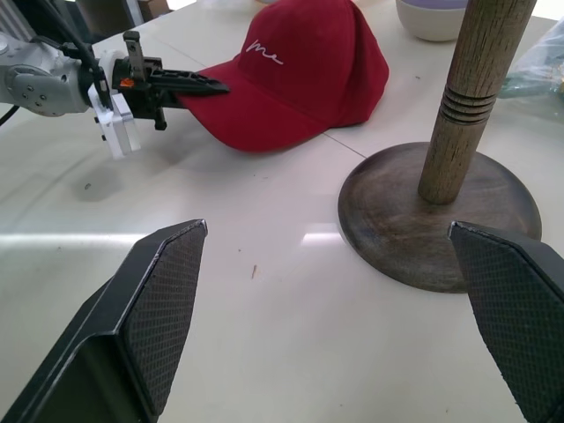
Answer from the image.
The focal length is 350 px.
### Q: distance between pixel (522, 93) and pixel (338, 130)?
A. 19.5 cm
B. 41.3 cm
A

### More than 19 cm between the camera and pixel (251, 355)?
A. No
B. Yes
B

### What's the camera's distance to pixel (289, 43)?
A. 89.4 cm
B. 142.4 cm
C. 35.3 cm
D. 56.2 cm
C

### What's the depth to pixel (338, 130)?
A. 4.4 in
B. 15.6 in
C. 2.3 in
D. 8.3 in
B

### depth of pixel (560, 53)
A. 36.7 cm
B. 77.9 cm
A

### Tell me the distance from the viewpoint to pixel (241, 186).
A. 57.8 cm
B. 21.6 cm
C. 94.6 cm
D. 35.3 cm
D

